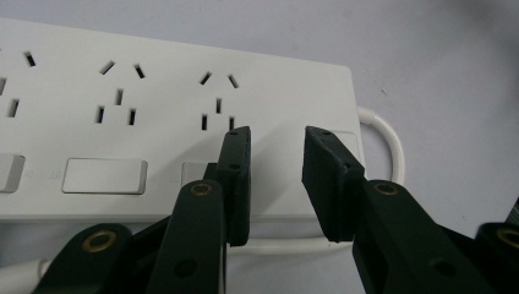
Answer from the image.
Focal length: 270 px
- How far away does the rocker switch sit from the point where this was shot?
- 10.4cm.
- Please tell me the depth of the strip as seen from the camera.
- 11.7cm.
- Estimate the rocker switch's real width, not how big it looks in the image.
- 1.3cm.
